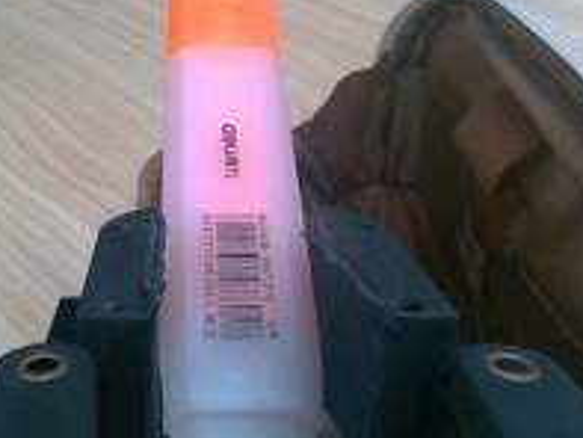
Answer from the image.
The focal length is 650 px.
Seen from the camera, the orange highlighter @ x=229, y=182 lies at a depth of one hundred eighteen millimetres.
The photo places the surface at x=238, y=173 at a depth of one hundred twenty millimetres.
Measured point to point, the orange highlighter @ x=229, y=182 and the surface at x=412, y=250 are one hundred fifty millimetres apart.
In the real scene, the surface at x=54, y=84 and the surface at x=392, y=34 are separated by two hundred seventeen millimetres, point to point.
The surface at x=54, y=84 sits three hundred sixty-two millimetres from the camera.
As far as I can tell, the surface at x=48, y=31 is four hundred eight millimetres from the camera.
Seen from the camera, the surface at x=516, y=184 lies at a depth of one hundred seventy millimetres.
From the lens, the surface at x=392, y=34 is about two hundred thirty-one millimetres away.
